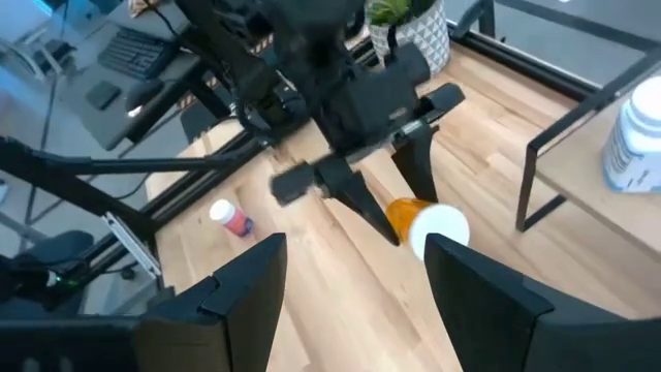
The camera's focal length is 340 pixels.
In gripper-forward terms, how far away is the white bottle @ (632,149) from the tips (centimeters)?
approx. 13.7 centimeters
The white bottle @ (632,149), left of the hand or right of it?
right
